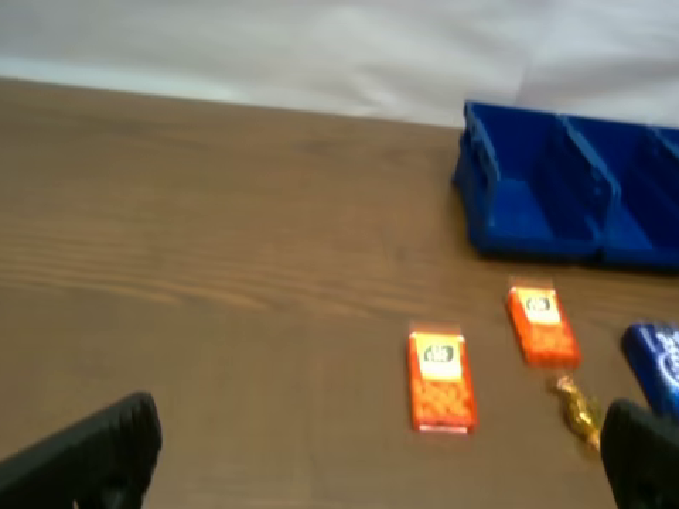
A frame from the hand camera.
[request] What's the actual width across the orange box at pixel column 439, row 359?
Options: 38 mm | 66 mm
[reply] 38 mm
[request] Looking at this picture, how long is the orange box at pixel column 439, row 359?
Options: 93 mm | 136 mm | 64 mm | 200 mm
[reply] 64 mm
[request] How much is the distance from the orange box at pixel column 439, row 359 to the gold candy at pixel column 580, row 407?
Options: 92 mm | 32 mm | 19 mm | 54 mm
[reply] 92 mm
